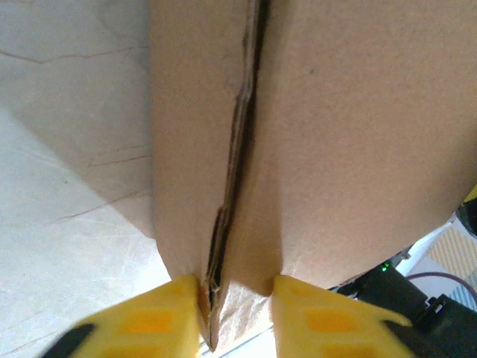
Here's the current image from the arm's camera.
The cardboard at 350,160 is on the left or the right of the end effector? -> Right.
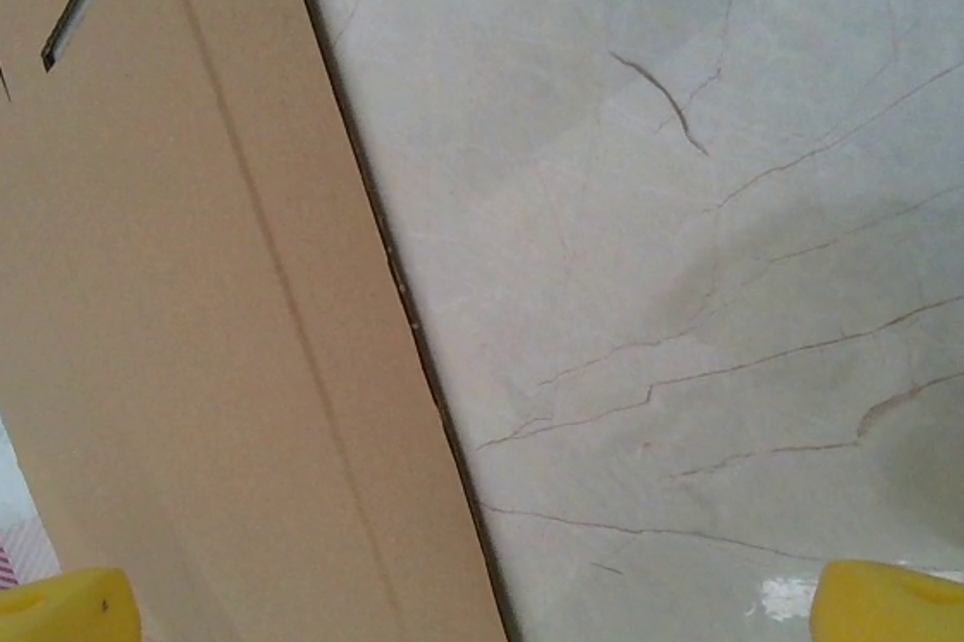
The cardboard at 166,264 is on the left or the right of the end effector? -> Left.
